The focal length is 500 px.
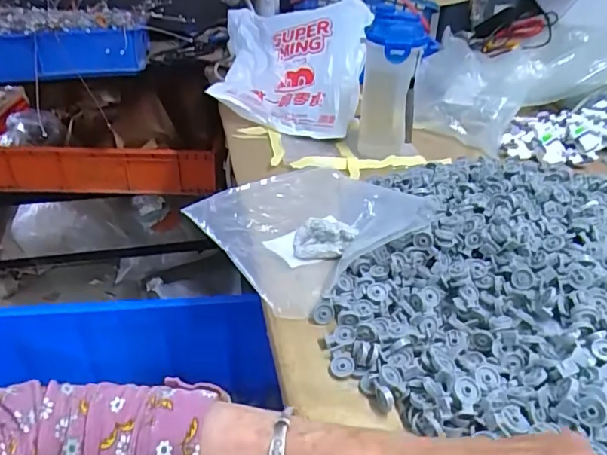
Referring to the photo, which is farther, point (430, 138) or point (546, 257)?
point (430, 138)

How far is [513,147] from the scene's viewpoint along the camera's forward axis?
759mm

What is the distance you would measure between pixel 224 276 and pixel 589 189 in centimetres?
117.7

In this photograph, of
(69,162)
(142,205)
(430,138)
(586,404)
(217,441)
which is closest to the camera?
(217,441)

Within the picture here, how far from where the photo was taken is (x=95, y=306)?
768 mm

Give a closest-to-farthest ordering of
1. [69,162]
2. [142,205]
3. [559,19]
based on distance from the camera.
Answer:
[559,19], [69,162], [142,205]

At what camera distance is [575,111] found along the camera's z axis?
2.629 feet

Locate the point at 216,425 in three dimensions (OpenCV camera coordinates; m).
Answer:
(-0.049, 0.113, 0.286)

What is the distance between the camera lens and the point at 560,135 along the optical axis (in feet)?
2.503

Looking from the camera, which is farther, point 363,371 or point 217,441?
point 363,371

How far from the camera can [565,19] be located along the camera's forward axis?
2.996 feet

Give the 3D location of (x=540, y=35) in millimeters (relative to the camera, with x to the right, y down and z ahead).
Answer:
(419, -340, 888)

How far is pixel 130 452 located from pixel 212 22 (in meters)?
1.043

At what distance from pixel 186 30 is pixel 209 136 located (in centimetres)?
25.3

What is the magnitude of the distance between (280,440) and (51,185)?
117.3cm

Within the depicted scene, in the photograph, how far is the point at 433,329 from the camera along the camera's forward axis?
0.452 meters

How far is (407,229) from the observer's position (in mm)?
494

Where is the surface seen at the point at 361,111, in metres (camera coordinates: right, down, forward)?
(0.092, -0.185, 0.799)

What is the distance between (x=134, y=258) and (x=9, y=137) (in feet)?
1.487

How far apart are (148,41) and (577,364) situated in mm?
1114

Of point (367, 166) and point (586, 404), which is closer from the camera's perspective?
point (586, 404)

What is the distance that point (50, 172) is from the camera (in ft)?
4.042

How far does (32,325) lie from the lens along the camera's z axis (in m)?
0.778
